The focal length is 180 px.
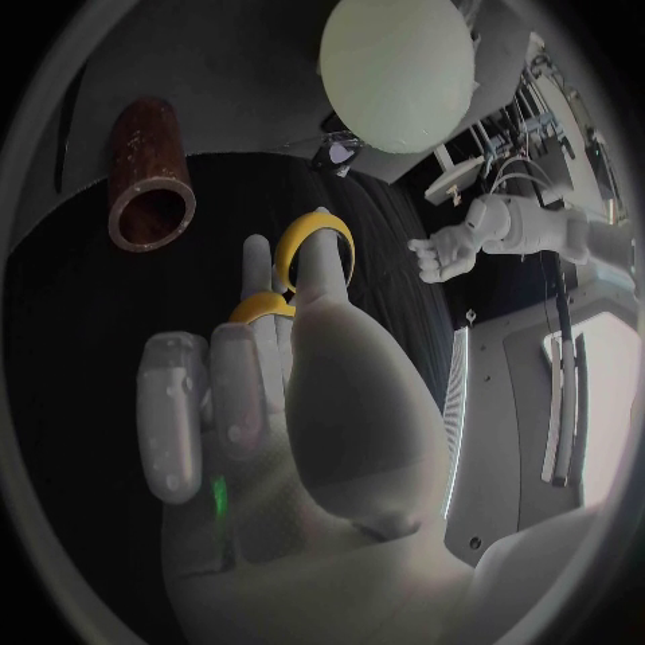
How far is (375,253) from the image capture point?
97.7 cm

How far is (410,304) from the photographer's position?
3.861ft

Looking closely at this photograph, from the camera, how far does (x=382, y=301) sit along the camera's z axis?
934mm

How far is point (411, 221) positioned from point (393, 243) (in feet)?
2.32

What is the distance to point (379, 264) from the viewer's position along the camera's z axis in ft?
3.23

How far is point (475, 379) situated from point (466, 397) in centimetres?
21.3

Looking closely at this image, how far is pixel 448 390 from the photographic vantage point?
1576 millimetres

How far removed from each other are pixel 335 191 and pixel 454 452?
1747 mm

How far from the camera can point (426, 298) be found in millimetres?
1436

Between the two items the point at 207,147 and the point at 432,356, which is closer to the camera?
the point at 207,147

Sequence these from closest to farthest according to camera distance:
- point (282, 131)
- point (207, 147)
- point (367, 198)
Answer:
point (207, 147) → point (282, 131) → point (367, 198)

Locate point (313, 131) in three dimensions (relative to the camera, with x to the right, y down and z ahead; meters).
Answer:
(-0.006, -0.289, 0.271)

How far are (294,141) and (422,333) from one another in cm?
133.6

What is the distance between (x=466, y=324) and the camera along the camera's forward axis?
2139 millimetres

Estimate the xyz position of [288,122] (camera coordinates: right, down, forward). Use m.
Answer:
(-0.048, -0.264, 0.229)

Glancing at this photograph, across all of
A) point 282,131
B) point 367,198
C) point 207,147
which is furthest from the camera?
point 367,198

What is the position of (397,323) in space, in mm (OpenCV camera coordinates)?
(470, 8, 1006)

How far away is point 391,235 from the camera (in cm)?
117.0

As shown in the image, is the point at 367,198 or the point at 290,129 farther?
the point at 367,198

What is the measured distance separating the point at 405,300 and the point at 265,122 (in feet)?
3.74

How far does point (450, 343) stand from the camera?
73.10 inches

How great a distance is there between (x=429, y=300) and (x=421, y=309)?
275mm
